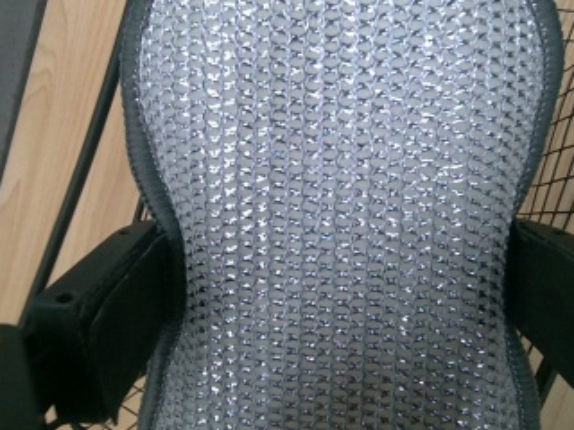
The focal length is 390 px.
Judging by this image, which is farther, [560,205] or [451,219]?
[560,205]

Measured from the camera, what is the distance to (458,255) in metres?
0.080

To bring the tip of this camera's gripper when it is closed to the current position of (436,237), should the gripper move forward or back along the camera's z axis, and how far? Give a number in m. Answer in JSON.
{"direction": "back", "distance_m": 0.035}

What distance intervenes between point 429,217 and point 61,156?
0.269 meters

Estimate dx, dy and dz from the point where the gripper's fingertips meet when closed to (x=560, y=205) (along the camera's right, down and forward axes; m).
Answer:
(0.113, -0.012, 0.060)

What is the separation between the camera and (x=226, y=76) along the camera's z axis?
75mm

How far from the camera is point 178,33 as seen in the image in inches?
2.95

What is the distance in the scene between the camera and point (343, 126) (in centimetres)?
7.5

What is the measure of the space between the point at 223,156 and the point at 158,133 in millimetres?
14

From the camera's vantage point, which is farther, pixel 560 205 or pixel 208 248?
pixel 560 205

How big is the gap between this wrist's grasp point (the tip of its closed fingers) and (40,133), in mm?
254

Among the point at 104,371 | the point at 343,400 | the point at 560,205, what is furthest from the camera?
the point at 560,205

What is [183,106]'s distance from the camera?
76 millimetres

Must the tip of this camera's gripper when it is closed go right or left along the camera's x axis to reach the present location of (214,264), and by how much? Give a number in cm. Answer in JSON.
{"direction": "left", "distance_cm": 2.6}

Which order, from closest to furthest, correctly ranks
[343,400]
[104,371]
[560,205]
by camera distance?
[104,371] → [343,400] → [560,205]

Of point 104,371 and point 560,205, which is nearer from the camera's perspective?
point 104,371

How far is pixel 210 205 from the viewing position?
7.9 cm

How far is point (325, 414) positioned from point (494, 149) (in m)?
0.065

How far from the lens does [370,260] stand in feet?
0.259

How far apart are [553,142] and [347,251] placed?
0.151 meters

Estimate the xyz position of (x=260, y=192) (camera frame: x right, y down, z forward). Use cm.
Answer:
(-0.5, -0.4, 7.7)

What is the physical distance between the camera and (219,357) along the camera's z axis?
0.082 m

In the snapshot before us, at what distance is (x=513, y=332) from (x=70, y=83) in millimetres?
290

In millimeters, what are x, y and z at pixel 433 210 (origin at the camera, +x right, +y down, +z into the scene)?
(29, -1, 78)

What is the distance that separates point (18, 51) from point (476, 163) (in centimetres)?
141.4

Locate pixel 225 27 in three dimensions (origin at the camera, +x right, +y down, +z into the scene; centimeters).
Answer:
(-1.2, -3.6, 7.4)

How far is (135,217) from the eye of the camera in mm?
253
